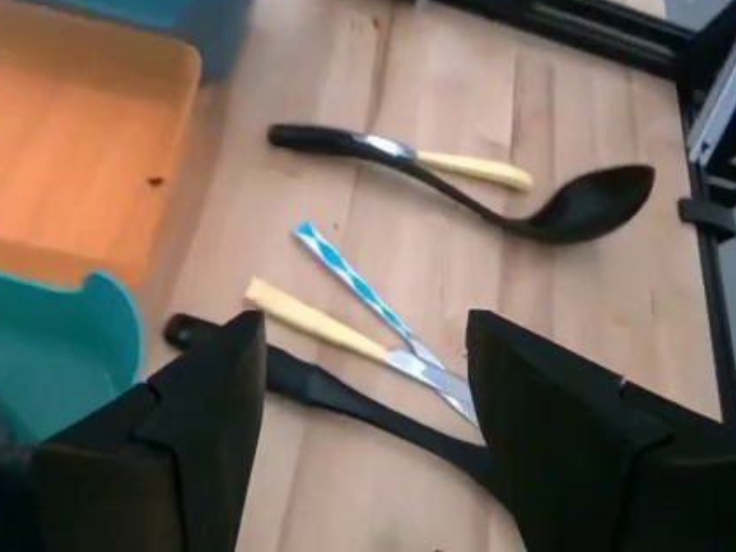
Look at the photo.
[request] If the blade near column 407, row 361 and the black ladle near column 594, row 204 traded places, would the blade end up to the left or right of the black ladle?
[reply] right
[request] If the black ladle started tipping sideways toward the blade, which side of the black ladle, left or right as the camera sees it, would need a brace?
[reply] left
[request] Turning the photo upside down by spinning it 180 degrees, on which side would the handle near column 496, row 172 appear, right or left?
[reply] left
